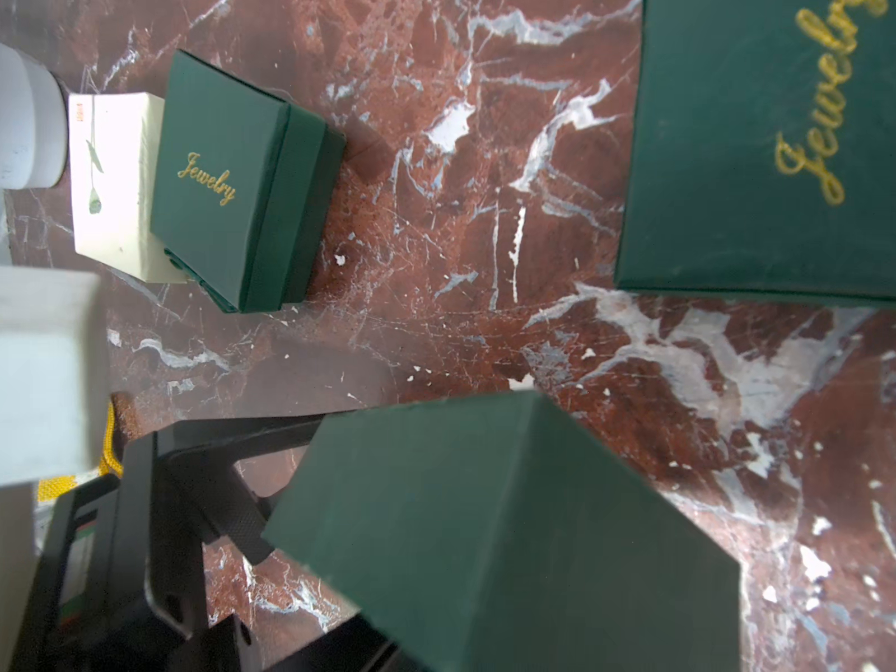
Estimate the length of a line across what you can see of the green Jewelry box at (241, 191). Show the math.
True span ≈ 8.8 cm
Edge pixels: (156, 169), (326, 213)
Span in pixels = √((326 - 156)² + (213 - 169)²) = 176 px
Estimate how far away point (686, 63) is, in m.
0.096
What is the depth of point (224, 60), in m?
0.211
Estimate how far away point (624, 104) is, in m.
0.123
